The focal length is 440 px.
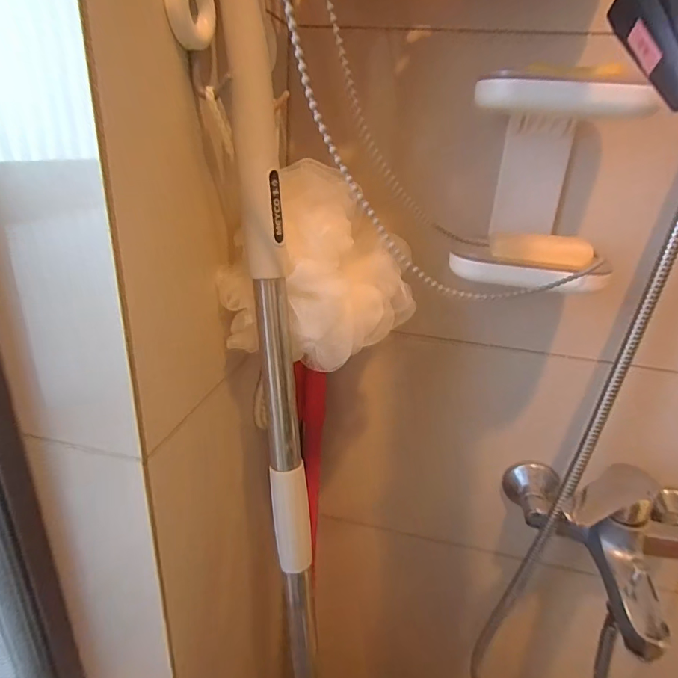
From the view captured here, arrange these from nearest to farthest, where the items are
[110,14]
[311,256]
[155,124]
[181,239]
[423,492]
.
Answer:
[110,14]
[155,124]
[181,239]
[311,256]
[423,492]

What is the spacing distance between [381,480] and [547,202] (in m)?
0.409

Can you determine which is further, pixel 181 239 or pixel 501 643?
pixel 501 643

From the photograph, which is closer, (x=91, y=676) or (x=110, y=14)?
(x=110, y=14)

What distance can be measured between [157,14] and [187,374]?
0.226 m

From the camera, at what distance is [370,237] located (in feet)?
1.295

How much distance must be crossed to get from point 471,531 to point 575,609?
0.599 ft

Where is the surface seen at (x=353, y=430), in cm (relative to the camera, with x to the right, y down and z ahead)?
(1.9, 11.8, 57.9)

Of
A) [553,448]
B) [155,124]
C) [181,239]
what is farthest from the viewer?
[553,448]

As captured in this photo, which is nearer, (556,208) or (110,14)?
(110,14)

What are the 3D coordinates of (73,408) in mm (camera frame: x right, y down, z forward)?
(-199, 52, 342)

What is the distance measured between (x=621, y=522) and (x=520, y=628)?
1.053 feet

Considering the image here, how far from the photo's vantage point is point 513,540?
57.6 cm

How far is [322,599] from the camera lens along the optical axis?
0.811 meters

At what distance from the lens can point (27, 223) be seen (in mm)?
289

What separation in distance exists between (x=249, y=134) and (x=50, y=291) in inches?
6.93

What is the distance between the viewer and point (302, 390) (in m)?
0.515

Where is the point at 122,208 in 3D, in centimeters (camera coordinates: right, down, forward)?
(-11.7, -7.1, 24.0)

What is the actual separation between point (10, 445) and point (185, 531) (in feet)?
0.467

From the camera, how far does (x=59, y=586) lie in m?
0.377

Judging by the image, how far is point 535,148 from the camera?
393mm

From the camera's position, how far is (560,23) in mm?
351

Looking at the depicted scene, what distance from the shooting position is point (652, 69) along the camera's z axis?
0.675ft
